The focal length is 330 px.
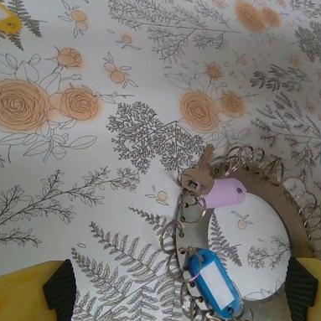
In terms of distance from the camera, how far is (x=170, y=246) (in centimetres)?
23.0

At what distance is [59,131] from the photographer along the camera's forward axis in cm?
22.6

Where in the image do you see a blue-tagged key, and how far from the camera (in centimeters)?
(213, 280), 22.5 centimeters

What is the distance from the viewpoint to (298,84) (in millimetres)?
376

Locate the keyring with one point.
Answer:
(298, 220)

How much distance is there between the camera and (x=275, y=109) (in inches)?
13.36

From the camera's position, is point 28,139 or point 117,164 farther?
point 117,164

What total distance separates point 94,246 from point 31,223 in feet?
0.13

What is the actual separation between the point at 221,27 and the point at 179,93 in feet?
0.38

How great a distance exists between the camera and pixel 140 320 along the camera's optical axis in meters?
0.20

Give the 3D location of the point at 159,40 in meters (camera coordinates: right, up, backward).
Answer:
(-0.001, 0.111, -0.300)

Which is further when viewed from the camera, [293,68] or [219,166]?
[293,68]

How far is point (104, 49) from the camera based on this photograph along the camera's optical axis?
268mm

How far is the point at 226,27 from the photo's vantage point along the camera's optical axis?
35.4 centimetres

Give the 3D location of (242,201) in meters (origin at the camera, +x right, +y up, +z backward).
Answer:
(0.069, -0.034, -0.272)

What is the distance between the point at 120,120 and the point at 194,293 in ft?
0.45

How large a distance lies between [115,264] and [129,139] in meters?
0.09

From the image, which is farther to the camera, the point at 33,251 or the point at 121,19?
the point at 121,19

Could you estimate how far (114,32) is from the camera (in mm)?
280

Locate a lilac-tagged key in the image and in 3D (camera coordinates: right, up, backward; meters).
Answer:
(222, 194), at (0.050, -0.027, -0.261)
